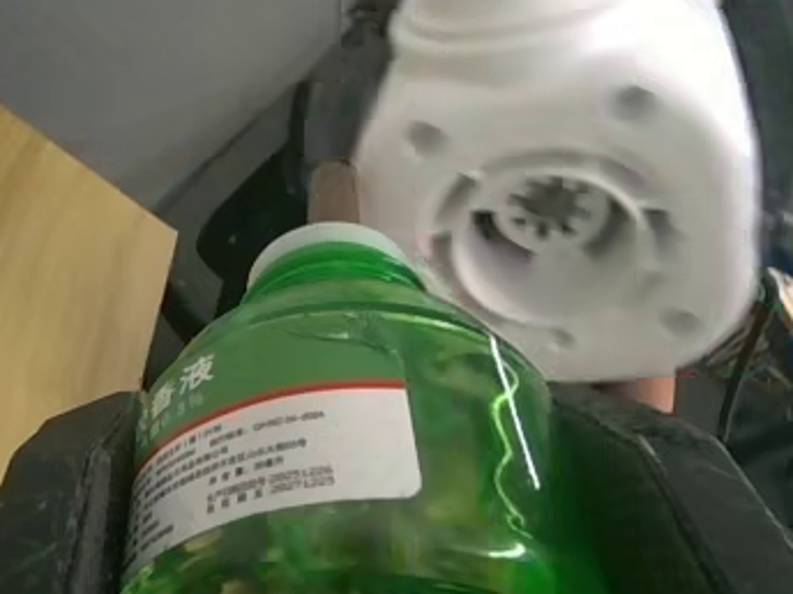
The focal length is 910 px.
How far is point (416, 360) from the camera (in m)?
0.08
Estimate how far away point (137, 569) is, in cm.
7.3
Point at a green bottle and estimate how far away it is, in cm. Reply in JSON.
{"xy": [363, 583], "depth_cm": 6.7}
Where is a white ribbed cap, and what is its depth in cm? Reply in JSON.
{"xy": [326, 231], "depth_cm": 10.4}
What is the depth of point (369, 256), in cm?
10.2
